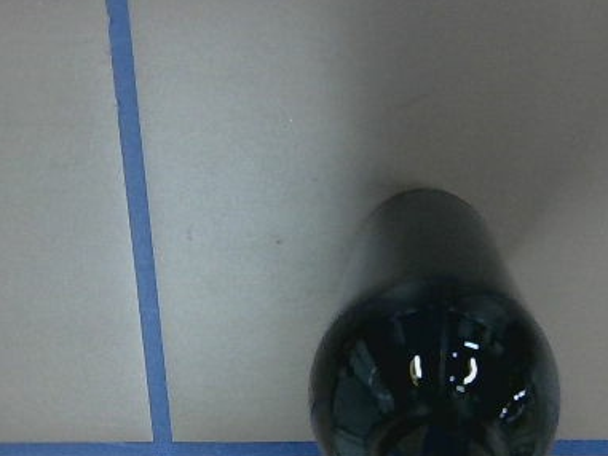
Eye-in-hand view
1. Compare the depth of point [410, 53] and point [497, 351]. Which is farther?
point [410, 53]
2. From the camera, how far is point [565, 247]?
13.4 in
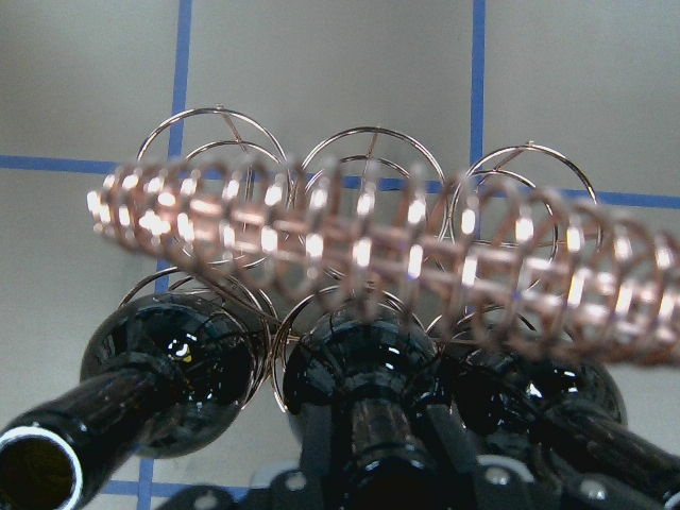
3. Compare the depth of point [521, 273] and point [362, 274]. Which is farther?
point [362, 274]
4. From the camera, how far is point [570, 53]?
15.6 in
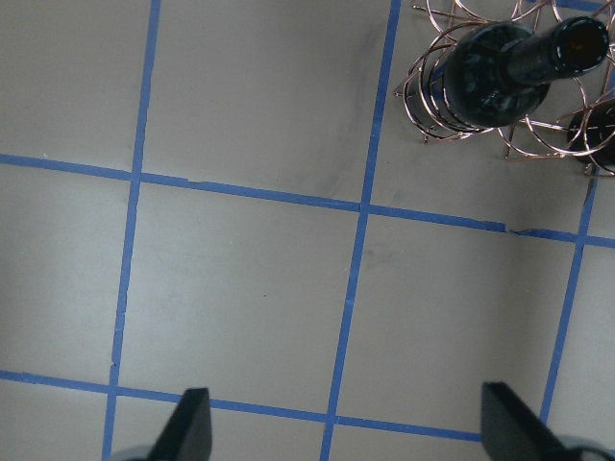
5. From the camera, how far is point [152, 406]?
19.5 in
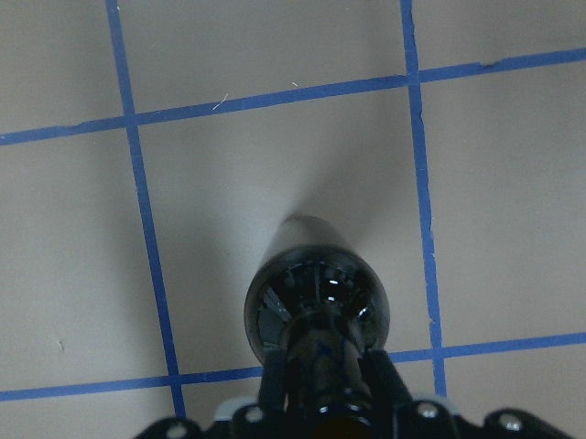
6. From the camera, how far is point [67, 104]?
14.4 in
